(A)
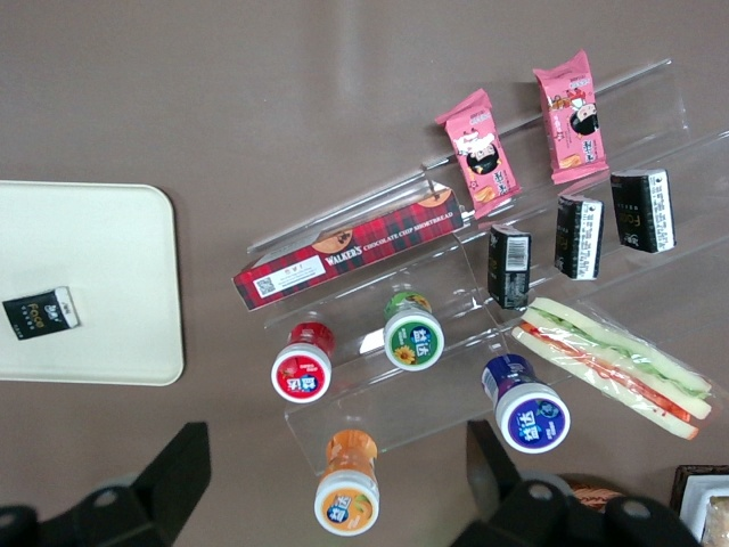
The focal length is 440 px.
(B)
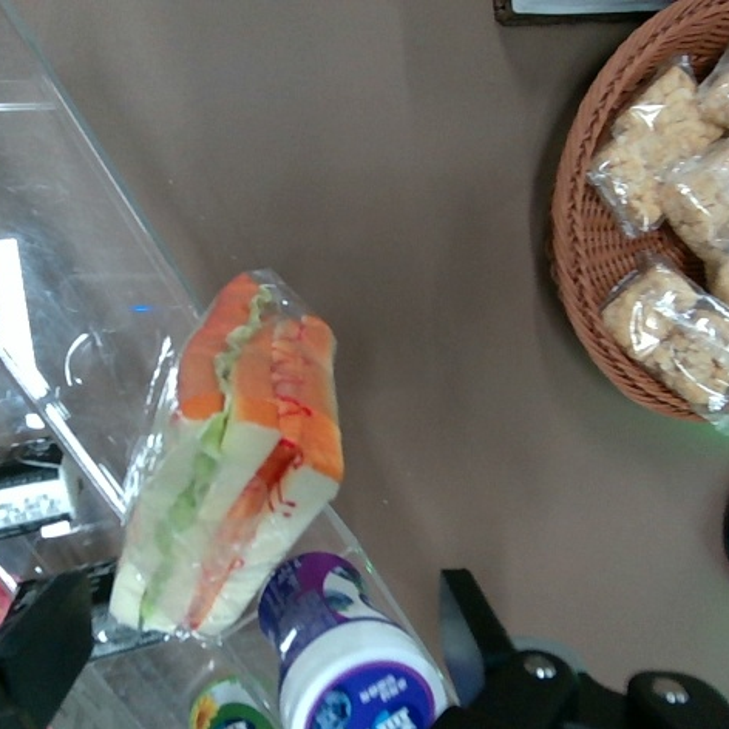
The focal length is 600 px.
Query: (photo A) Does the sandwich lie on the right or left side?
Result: right
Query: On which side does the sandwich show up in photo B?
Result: left
